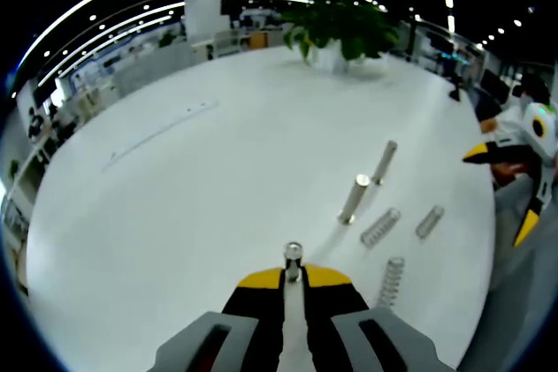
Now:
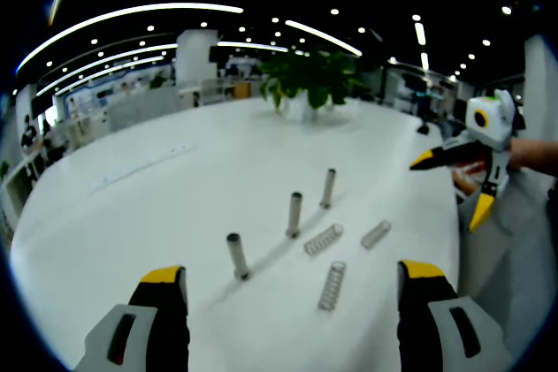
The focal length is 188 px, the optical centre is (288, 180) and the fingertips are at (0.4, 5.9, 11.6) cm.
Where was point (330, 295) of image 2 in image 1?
[389, 295]
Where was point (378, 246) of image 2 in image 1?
[432, 236]
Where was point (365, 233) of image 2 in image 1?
[420, 220]
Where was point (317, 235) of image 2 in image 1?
[373, 222]
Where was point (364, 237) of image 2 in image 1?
[420, 225]
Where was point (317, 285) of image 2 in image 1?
[375, 283]
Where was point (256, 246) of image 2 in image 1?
[307, 233]
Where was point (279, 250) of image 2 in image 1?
[334, 239]
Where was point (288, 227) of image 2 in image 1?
[342, 212]
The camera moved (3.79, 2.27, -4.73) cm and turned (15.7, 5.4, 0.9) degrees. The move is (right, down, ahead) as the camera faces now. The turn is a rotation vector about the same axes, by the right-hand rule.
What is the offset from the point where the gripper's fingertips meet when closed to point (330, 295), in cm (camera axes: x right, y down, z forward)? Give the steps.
Match in image 1: (389, 295)
Lens distortion: too large to triangulate
Depth by eye ≈ 15.0 cm
Right of the camera ≈ 3.9 cm
Down from the camera ≈ 10.8 cm
From the fingertips = (right, down, depth) - fingertips = (3.9, 10.8, 15.0) - (0.4, 5.9, 11.6) = (3.5, 4.9, 3.4) cm
Between the fingers? no
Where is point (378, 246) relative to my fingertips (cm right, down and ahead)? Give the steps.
Match in image 1: (432, 236)
Lens distortion: too large to triangulate
Depth by eye ≈ 20.0 cm
Right of the camera ≈ 10.9 cm
Down from the camera ≈ 8.1 cm
From the fingertips = (right, down, depth) - fingertips = (10.9, 8.1, 20.0) - (0.4, 5.9, 11.6) = (10.5, 2.2, 8.4) cm
Between the fingers? no
